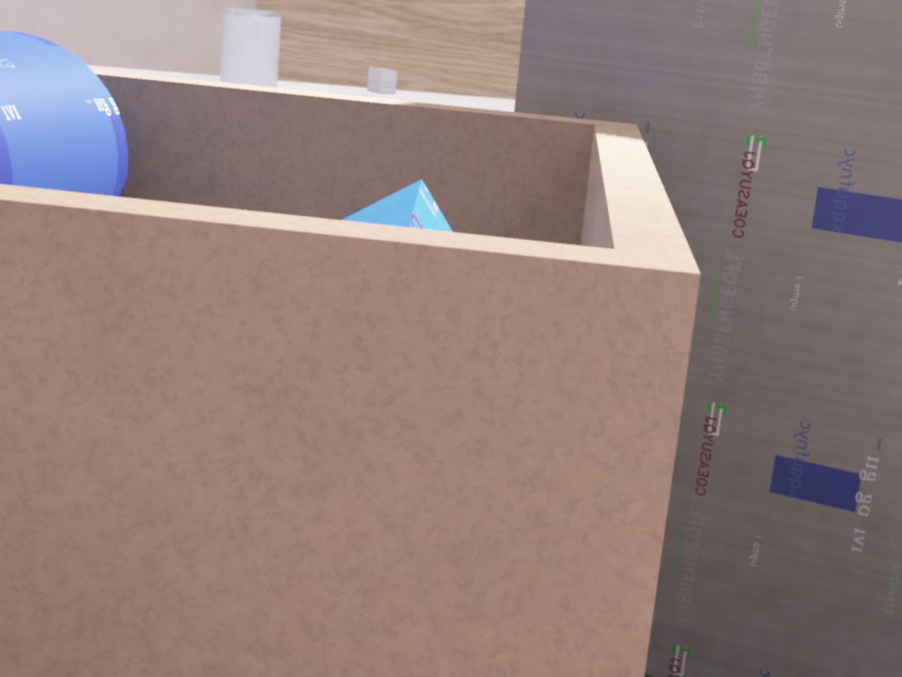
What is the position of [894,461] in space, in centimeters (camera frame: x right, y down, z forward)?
(12.4, 3.4, 40.0)

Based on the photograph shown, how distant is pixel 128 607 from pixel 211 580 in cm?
1.4

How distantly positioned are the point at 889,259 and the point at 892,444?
0.170 feet

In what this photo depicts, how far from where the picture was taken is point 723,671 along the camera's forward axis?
434 mm

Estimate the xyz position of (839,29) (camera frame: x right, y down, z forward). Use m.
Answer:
(0.104, -0.083, 0.383)

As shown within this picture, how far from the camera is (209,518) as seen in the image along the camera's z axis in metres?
0.218

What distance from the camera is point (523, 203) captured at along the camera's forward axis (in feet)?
1.284

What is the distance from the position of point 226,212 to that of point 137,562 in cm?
5.6

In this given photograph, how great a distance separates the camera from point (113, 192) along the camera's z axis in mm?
369

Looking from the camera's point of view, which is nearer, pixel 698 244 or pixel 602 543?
pixel 602 543

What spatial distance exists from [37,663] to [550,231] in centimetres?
20.7

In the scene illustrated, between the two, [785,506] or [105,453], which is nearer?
[105,453]

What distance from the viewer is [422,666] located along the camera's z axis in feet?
0.725

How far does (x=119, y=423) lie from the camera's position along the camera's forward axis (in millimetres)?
215

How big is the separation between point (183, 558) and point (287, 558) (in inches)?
0.64

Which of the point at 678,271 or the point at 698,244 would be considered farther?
the point at 698,244

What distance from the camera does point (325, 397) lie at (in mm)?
211

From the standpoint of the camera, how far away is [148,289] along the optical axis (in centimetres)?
20.9

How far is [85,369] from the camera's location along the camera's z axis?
0.700ft

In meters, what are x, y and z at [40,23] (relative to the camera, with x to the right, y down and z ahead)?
(-0.889, -0.681, 3.103)

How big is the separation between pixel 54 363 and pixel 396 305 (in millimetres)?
52
